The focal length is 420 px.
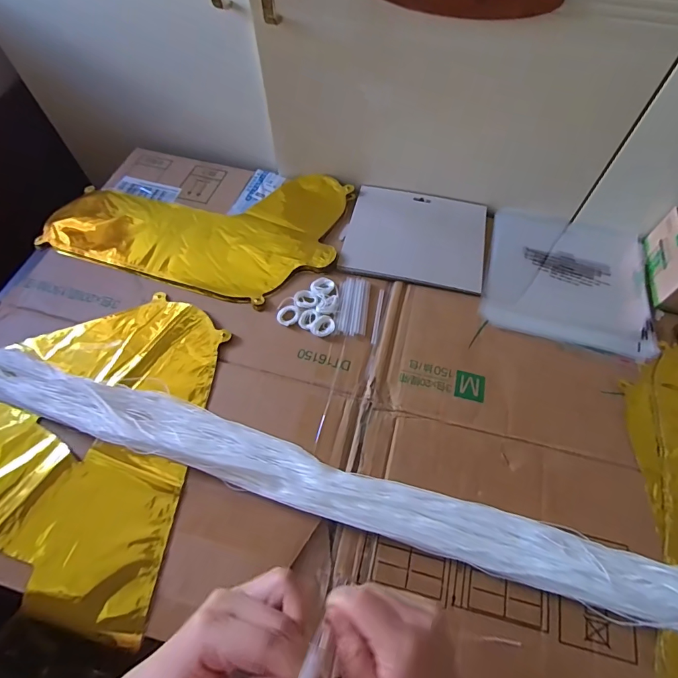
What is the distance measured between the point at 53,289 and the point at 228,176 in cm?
29.3

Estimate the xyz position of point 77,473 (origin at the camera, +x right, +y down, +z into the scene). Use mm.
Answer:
(-262, 131, 444)

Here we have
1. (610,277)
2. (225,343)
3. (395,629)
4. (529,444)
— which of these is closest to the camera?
(395,629)

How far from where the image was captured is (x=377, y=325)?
52.0 centimetres

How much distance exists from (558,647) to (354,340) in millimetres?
344

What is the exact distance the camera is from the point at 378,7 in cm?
49.0

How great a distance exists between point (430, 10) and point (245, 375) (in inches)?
17.43

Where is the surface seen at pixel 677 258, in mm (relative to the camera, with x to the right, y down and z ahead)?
(425, -104, 500)

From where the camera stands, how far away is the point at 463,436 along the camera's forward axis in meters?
0.455

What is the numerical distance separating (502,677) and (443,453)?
183 mm

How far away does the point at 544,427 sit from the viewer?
1.508 ft

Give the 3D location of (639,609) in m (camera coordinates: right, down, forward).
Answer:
(0.262, 0.232, 0.373)

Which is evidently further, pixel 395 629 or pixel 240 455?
pixel 240 455

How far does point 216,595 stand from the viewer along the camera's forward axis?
0.902 feet

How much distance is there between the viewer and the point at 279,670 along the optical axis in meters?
0.238

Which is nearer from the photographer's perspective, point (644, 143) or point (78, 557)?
point (78, 557)

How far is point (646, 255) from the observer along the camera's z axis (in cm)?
56.9

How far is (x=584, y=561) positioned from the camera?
38.9 centimetres

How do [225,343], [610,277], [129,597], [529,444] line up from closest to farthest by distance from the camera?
[129,597] < [529,444] < [225,343] < [610,277]

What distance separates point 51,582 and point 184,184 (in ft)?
1.711

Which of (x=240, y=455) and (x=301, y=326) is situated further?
(x=301, y=326)

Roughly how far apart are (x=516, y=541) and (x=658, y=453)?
0.640 feet

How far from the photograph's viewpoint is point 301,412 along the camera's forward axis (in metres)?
0.468
